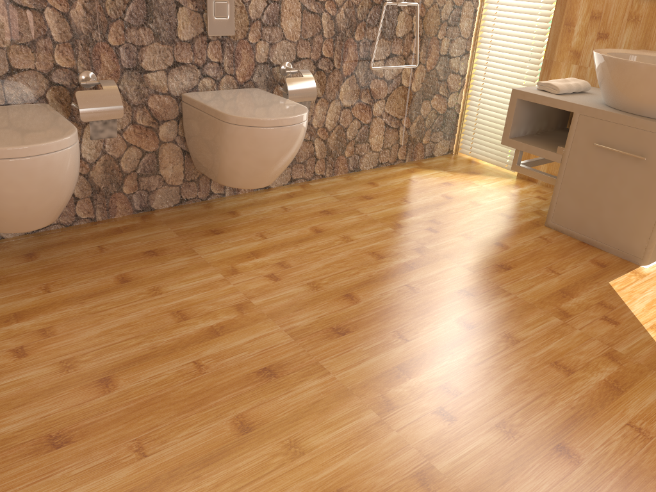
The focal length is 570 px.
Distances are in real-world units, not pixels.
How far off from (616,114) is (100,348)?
6.88 feet

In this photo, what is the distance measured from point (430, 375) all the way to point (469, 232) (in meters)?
1.06

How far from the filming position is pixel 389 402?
150 centimetres

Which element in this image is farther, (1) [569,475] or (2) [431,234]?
(2) [431,234]

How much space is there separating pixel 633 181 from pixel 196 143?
178 cm

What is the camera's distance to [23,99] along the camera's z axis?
6.58ft

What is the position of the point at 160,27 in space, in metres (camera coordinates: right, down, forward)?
(-0.65, -0.84, 2.19)

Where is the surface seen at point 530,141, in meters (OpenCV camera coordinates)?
(0.96, -0.50, 2.69)

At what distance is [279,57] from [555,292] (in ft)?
5.06

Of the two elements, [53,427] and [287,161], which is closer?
[53,427]

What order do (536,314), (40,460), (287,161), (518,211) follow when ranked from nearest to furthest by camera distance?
1. (40,460)
2. (536,314)
3. (287,161)
4. (518,211)

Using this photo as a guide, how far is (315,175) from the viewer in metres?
2.96

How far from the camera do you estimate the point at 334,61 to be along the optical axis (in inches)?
108

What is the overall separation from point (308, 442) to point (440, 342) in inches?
23.3

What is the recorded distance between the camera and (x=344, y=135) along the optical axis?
2976 mm

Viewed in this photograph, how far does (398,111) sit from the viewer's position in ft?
10.3

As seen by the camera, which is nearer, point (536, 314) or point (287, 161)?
point (536, 314)

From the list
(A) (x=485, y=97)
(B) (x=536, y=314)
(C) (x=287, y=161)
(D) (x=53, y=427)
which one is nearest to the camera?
(D) (x=53, y=427)

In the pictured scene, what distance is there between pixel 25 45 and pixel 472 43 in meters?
2.36

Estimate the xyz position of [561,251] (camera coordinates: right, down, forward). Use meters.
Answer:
(1.00, 0.02, 2.42)

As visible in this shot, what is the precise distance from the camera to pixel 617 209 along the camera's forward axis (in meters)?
2.37

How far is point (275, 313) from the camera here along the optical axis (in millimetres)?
1846

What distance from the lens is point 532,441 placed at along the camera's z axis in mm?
1413
